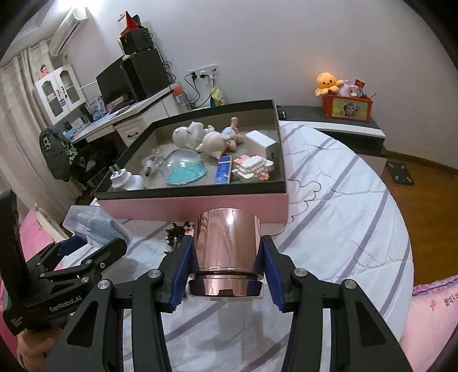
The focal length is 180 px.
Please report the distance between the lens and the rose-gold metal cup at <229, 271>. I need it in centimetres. 8.6 centimetres
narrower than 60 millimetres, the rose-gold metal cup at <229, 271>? yes
